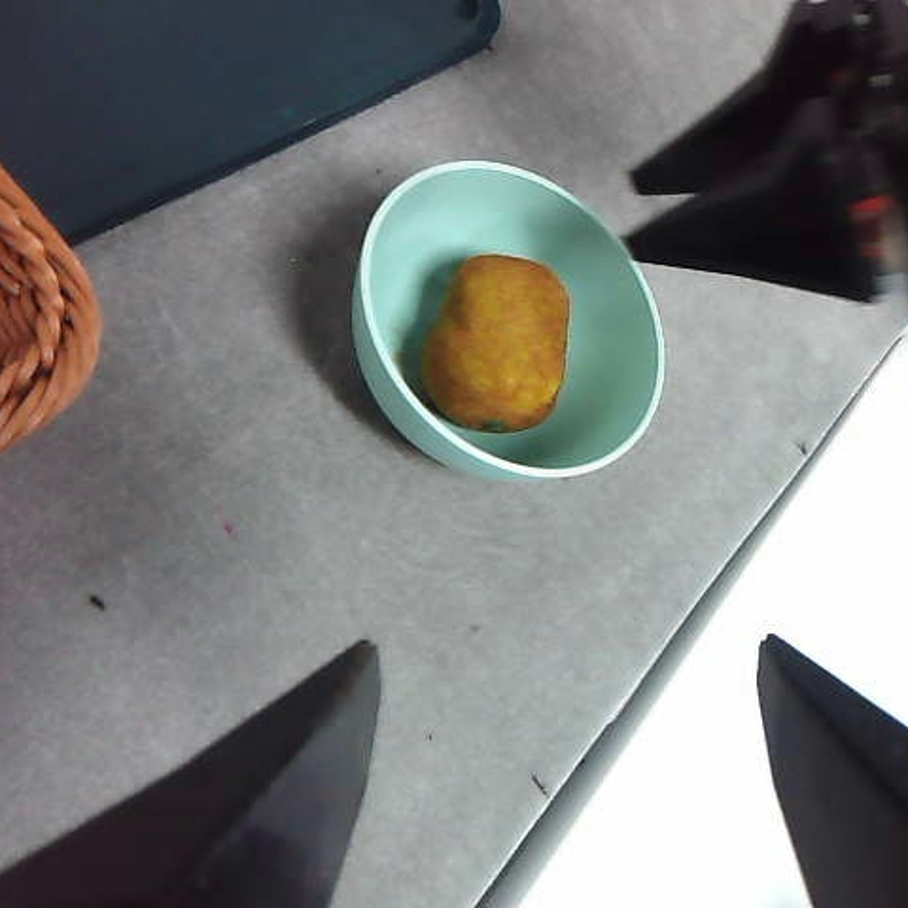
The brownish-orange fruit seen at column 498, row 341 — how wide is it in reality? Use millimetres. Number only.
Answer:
51
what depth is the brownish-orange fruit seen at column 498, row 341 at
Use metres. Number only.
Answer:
0.307
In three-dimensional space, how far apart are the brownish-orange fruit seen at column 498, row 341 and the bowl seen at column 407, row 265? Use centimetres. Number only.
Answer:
5.5
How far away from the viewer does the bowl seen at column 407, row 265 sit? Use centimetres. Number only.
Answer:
33.1
